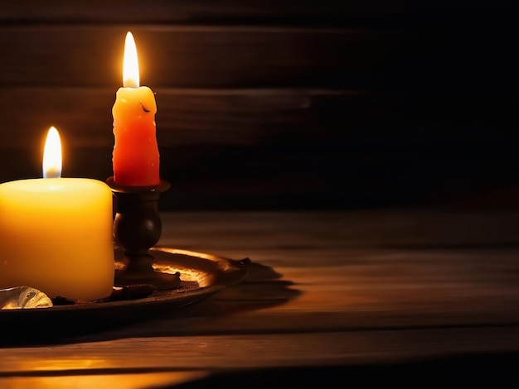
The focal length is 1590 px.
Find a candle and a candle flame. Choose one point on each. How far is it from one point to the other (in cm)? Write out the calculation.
Candle: pixel (133, 127), depth ~ 79.9 cm
Candle flame: pixel (130, 63), depth ~ 81.1 cm
Difference in the image plane ~ 3.4 cm
Depth difference = 81.1 - 79.9 = 1.2 cm
Total distance = sqrt(difference in the image plane**2 + depth difference**2) = sqrt(3.4**2 + 1.2**2) = 3.6 cm
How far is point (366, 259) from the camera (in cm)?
91.8
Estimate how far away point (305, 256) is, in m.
0.925
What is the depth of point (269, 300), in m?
0.807
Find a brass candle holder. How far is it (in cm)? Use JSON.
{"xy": [139, 234], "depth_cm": 79.6}
